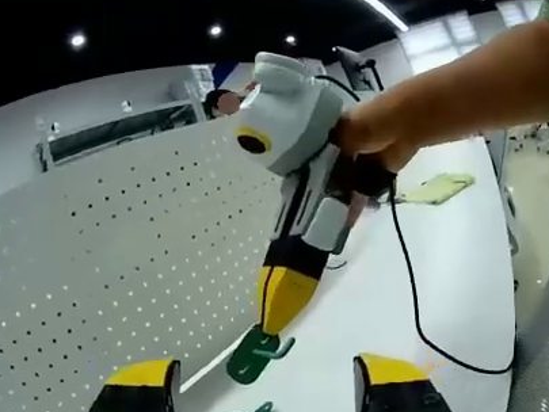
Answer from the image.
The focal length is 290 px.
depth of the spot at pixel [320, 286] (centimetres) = 56
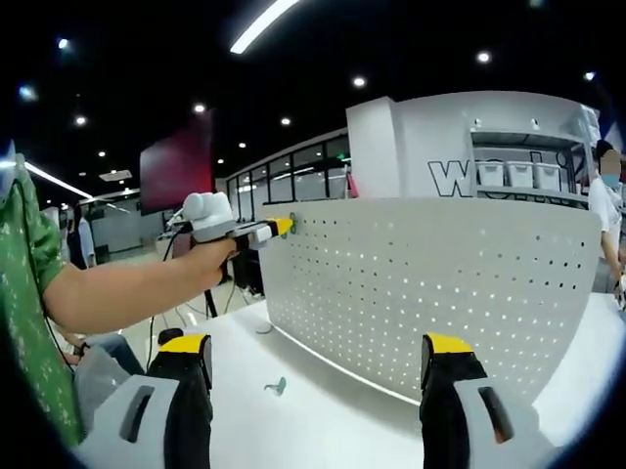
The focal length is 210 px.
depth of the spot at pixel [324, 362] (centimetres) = 43
